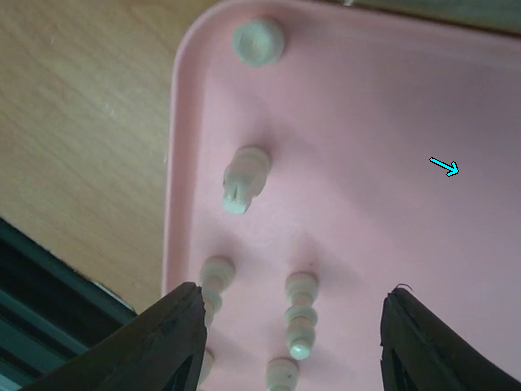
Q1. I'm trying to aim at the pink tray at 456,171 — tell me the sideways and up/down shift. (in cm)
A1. 6.9cm right, 0.8cm up

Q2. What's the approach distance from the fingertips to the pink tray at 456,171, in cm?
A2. around 7.0cm

